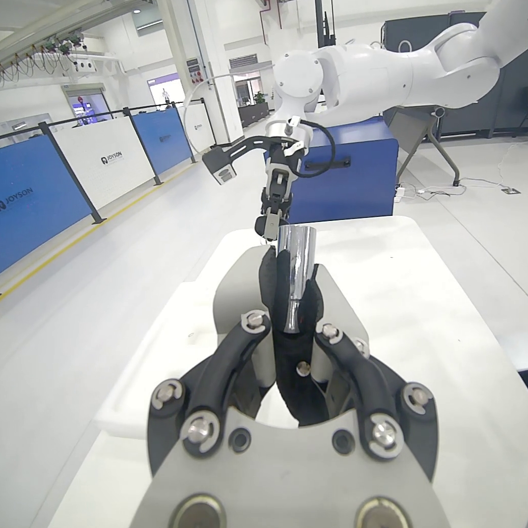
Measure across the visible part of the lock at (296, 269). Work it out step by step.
Real size ≈ 5.4 cm
Opposite edges: (296, 224), (296, 333)
Size in pixels = 333 - 224 = 109 px
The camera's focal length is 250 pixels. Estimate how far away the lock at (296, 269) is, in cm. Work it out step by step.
Depth = focal length * real size / size in pixels = 250 * 5.4 / 109 = 12.4 cm
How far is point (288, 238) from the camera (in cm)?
12.5
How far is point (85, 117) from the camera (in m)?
3.009
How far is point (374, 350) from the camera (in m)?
0.383
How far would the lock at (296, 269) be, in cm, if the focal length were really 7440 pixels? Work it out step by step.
Depth = focal length * real size / size in pixels = 7440 * 5.4 / 109 = 368.6 cm
